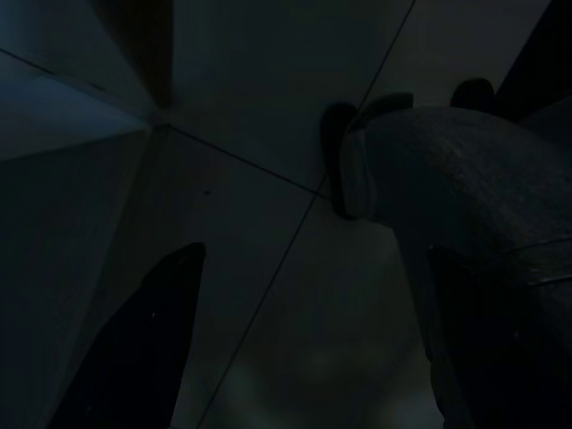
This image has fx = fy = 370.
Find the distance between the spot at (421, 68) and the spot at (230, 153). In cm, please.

32.0 cm

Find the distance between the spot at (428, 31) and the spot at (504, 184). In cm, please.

48.9 cm

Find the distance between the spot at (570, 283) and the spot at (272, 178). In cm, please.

50.5 cm

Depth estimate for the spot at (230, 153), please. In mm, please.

582 mm

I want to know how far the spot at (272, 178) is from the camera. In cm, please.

59.5 cm

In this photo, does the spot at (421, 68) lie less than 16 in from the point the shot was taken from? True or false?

false

